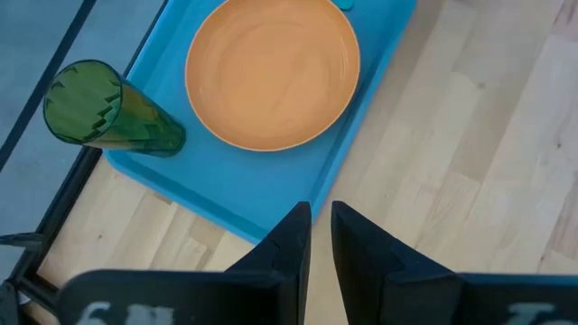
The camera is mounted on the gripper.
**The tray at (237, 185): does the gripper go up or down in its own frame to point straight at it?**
Down.

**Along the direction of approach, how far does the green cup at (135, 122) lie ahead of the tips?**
~21.8cm.

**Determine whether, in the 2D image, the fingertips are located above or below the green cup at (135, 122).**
Below.

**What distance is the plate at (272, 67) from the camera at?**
~43.4cm.

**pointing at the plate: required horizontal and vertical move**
Left 4.0cm, up 4.5cm.

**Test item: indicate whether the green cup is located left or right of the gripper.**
Left.

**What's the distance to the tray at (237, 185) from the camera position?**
~42.1cm.

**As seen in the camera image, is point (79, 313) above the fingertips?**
No.

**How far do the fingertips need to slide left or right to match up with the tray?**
Left 8.8cm.

